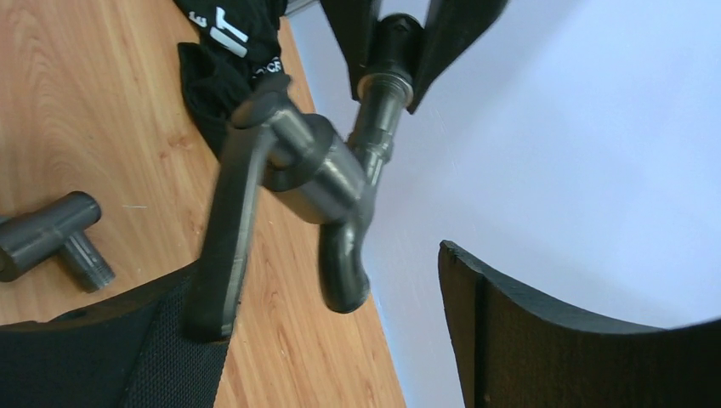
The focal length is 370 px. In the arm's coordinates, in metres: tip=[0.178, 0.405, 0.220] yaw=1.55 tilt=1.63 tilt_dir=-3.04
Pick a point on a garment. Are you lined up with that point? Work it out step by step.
Garment: at (234, 57)
Going straight down, the gripper lands at: (28, 352)
Gap right in the image ≈ -0.012 m (measured parallel to the ground, though from here the point appears right of the landing spot)
Gap up in the image ≈ 0.387 m
Image right, in the arm's axes = (cos(yaw), sin(yaw)) = (cos(1.55), sin(1.55)) = (0.021, 1.000)
Image up, in the arm's axes = (-sin(yaw), cos(yaw)) = (-1.000, 0.021)
Move = gap right · image right + gap up · image up = -0.012 · (0.021, 1.000) + 0.387 · (-1.000, 0.021) = (-0.387, -0.004) m
Goal = tip + move = (0.178, 0.405) + (-0.387, -0.004) = (-0.209, 0.401) m
Distance to move = √((-0.387)² + (-0.004)²) = 0.387 m
Lined up (within 0.02 m)? 0.387 ≥ 0.02, so no
